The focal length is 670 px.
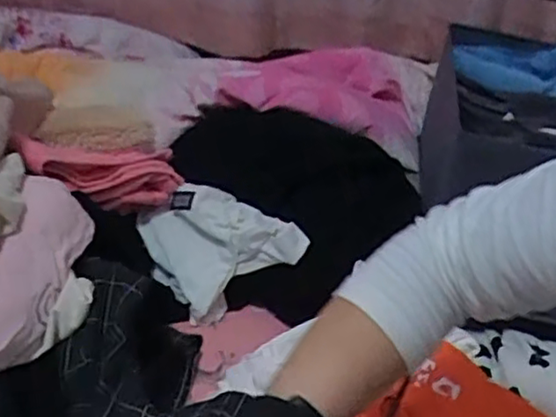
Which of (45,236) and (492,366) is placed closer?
(45,236)

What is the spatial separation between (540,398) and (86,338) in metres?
0.438

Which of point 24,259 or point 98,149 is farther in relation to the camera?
point 98,149

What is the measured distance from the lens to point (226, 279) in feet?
2.656

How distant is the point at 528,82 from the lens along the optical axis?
96.8cm

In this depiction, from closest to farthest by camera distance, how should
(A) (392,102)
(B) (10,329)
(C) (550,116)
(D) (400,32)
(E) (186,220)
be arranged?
(B) (10,329)
(E) (186,220)
(C) (550,116)
(A) (392,102)
(D) (400,32)

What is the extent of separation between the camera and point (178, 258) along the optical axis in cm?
82.9

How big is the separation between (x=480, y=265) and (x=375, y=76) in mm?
745

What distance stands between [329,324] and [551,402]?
0.351 meters

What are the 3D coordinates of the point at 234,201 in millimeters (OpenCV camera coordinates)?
(-54, -9, 832)

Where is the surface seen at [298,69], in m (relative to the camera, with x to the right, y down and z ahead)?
(0.032, -0.216, 1.041)

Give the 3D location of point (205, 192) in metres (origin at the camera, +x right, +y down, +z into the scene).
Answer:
(-0.090, -0.020, 0.832)

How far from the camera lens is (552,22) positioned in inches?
51.35

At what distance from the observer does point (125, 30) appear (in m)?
1.308

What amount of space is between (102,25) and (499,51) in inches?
29.17

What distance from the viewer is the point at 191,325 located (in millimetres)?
803

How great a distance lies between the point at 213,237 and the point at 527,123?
45.0 cm

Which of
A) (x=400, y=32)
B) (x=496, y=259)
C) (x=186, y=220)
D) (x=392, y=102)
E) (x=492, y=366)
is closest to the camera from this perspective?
(x=496, y=259)

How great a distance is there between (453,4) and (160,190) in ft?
2.940

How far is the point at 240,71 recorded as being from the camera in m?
0.953

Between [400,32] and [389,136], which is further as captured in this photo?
[400,32]

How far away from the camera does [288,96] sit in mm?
957

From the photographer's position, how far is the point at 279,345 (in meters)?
0.719
